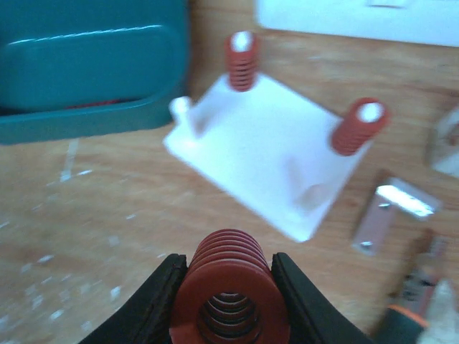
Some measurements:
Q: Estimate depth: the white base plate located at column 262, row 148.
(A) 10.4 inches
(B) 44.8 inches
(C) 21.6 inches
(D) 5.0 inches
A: A
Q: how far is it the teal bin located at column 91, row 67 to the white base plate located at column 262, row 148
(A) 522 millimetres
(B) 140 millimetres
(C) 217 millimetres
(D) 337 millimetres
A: C
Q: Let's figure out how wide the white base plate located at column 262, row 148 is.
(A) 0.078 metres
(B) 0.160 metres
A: B
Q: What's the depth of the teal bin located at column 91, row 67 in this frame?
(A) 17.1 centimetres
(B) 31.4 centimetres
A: B
